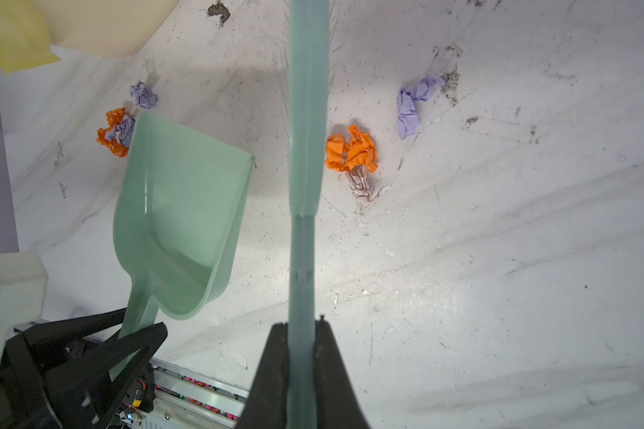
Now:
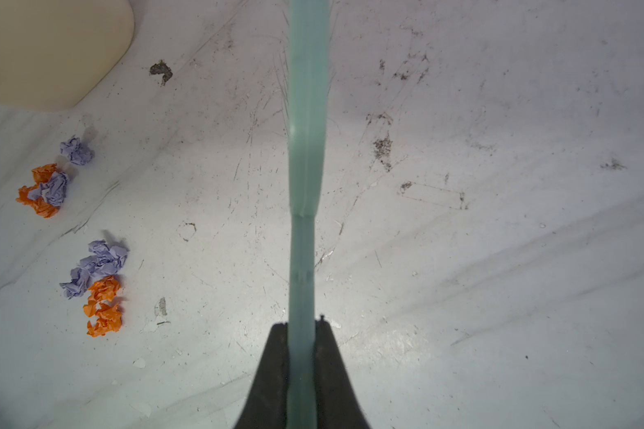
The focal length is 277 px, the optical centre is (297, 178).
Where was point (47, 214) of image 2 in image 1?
[122, 153]
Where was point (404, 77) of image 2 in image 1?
[478, 4]
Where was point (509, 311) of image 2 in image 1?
[572, 243]
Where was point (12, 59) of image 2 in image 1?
[89, 2]
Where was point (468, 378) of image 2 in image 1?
[521, 304]
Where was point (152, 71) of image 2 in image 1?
[209, 13]
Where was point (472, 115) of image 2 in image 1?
[555, 41]
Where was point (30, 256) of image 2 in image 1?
[107, 192]
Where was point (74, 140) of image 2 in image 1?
[141, 84]
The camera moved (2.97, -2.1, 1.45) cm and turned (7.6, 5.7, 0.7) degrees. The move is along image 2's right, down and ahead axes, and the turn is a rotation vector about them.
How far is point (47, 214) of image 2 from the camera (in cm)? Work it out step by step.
In image 1: (122, 153)
Lens distortion: small
Without the rotation = (122, 153) rotated by (-7.6, -5.7, -0.7) degrees = (81, 192)
Shift in x = 81 − 47 = 34 px
Pixels from centre = 81 − 297 = -216 px
Depth = (focal length × move right − pixels from centre × move ahead) ÷ shift = (277 × 2.97 − (-216) × 1.45) ÷ 34 = (822.69 − (-313.2)) ÷ 34 = 1135.89 ÷ 34 = 33.4 cm
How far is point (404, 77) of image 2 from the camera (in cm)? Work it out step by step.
In image 1: (478, 4)
Lens distortion: small, but non-square pixels can throw off triangulation
Estimated depth ≈ 23.6 cm
